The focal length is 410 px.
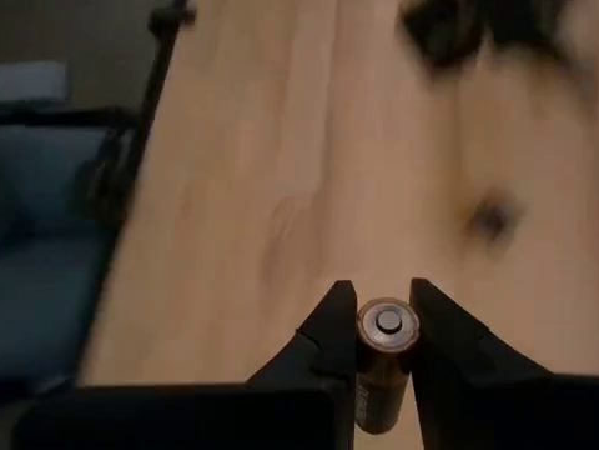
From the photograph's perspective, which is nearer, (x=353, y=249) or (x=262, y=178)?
(x=353, y=249)

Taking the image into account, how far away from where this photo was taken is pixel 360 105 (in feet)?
1.376

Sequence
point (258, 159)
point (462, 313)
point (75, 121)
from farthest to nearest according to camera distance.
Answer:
point (75, 121)
point (258, 159)
point (462, 313)

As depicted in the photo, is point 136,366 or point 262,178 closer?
point 136,366

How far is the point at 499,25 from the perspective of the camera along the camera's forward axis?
21.3 centimetres

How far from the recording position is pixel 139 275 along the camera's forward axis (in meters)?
0.398

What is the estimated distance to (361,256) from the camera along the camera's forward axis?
360 mm

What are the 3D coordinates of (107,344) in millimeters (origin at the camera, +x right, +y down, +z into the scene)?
(-171, 107, 379)

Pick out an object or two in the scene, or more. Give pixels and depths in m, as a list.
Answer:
- battery (386, 356): 0.082 m

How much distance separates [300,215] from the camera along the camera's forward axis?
38.7 cm

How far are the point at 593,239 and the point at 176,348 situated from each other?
37.3 centimetres

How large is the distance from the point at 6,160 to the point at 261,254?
564 mm

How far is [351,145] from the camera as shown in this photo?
404 millimetres

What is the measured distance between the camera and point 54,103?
79.9 cm

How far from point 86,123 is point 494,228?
749mm

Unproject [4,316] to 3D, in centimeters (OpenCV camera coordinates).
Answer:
(-40.1, 12.5, 58.8)

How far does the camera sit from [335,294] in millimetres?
92

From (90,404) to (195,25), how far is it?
1.810ft
